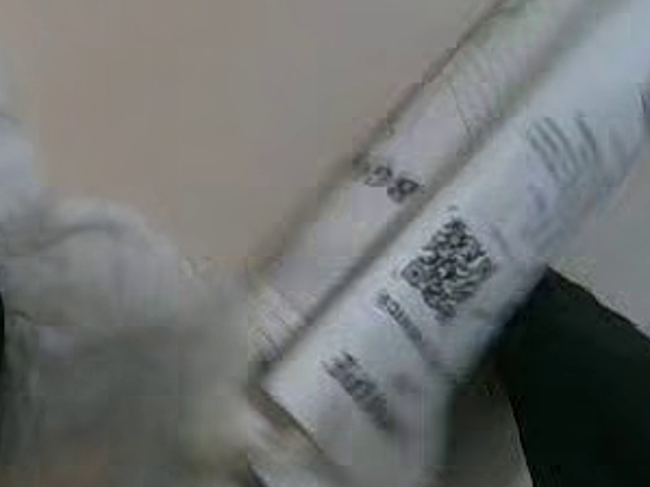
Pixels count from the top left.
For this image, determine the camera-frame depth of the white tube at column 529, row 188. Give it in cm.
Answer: Roughly 9.2 cm.
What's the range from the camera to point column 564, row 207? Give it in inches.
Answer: 3.7 in.
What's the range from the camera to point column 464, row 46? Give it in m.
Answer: The camera is 0.095 m from point column 464, row 46.
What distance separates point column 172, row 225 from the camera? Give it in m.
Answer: 0.097 m, roughly.
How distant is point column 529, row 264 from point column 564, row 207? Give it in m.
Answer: Best guess: 0.007 m.
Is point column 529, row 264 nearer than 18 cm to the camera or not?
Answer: yes
